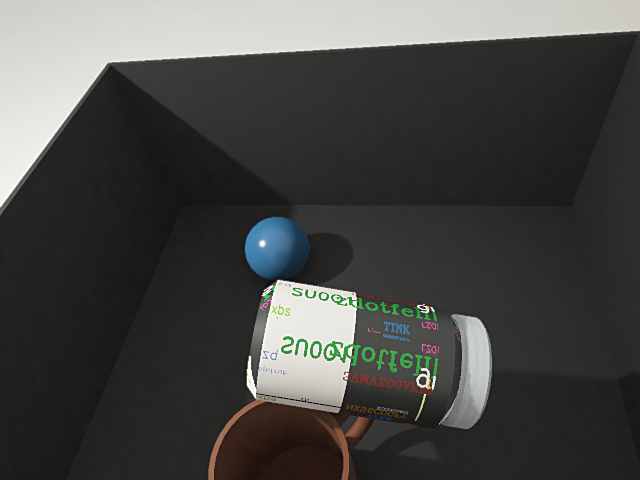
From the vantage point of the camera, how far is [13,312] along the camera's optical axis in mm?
302

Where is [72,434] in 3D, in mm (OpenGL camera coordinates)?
(-184, -145, -356)

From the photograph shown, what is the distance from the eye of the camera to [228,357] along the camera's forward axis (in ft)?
1.297

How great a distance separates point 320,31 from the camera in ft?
2.391

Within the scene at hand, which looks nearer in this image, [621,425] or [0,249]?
[0,249]

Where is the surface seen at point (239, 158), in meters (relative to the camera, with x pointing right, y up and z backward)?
(-0.077, 0.078, -0.456)

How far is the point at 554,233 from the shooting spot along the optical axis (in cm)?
42.9

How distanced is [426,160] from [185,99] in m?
0.217

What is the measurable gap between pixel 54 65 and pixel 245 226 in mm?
534

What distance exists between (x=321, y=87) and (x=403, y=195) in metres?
0.139

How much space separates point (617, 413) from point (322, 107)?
0.313 m

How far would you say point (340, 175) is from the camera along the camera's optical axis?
0.455 m

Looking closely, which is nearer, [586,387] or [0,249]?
[0,249]

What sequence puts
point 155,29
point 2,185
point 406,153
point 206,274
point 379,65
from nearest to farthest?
1. point 379,65
2. point 406,153
3. point 206,274
4. point 2,185
5. point 155,29

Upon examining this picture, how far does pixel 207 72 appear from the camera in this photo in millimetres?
386

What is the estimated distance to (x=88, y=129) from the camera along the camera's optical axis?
1.207 feet

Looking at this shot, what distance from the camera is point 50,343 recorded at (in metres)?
0.333
